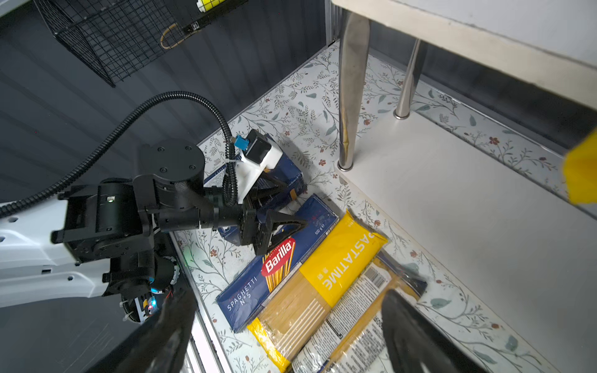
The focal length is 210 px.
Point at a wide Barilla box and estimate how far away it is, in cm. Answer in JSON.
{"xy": [241, 299], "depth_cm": 37.3}
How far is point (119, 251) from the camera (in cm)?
25.0
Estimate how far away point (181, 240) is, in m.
0.489
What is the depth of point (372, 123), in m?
0.516
